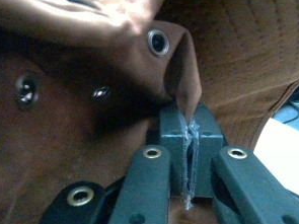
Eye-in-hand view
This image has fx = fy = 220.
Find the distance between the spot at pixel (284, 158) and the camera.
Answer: approx. 44.7 cm
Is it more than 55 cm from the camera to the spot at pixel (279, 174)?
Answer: no
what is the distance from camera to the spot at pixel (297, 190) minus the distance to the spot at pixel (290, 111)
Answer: approx. -140.4 cm
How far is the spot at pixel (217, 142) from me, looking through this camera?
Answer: approx. 8.2 cm
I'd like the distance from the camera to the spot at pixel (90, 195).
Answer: approx. 6.1 cm
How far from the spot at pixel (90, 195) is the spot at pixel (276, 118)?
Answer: approx. 192.6 cm
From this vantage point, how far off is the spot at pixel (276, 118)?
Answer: approx. 169.4 cm
